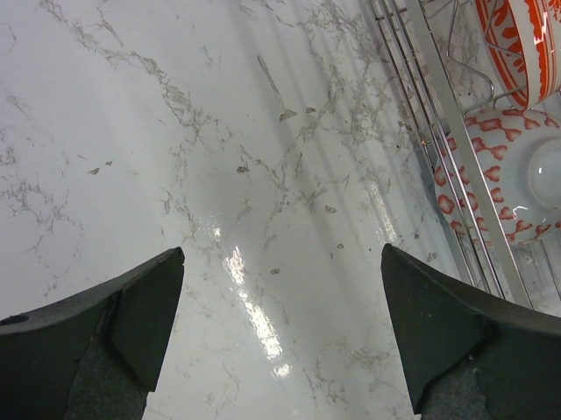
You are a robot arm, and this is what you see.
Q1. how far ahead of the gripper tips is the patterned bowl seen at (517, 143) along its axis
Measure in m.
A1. 0.107m.

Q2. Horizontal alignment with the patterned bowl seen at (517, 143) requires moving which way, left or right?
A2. Right.

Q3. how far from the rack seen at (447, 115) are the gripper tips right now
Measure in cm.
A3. 13.7cm.

